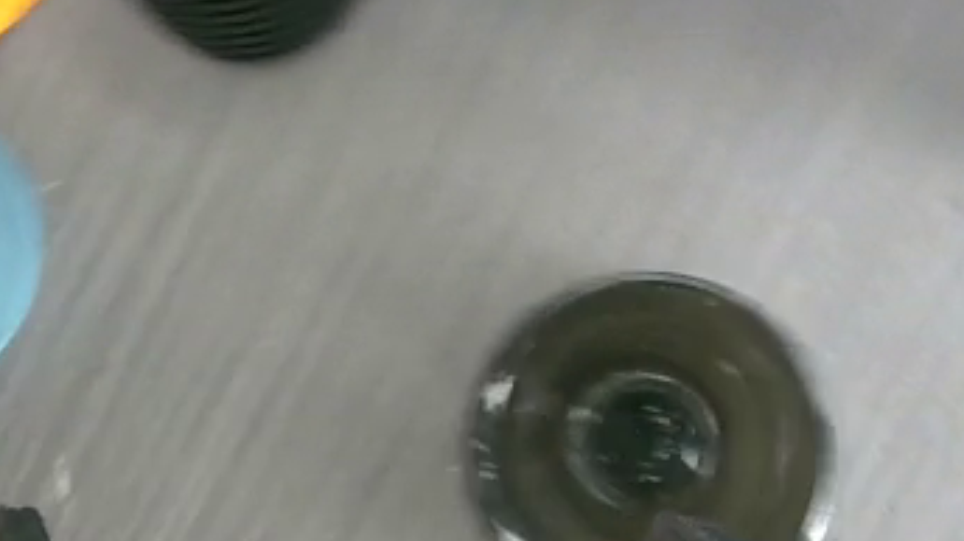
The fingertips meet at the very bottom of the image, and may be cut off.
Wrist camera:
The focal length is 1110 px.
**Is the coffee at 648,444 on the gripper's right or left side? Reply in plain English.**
It's right for the coffee at 648,444.

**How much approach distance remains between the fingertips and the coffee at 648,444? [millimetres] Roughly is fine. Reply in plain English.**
Still 134 mm.

